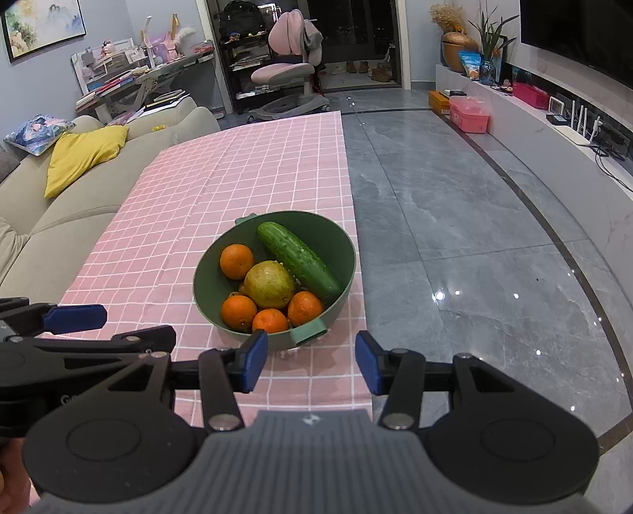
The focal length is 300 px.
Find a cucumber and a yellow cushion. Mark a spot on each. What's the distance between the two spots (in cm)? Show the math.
Cucumber: at (282, 243), depth ≈ 37.6 cm
Yellow cushion: at (75, 152), depth ≈ 101.5 cm
Difference in the image plane ≈ 123.0 cm
Depth difference = 101.5 − 37.6 = 63.9 cm
Straight-line distance = √(difference in the image plane² + depth difference²) = √(123.0² + 63.9²) = 138.6 cm
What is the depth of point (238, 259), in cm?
38.0
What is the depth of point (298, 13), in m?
1.532
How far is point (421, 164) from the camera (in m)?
1.382
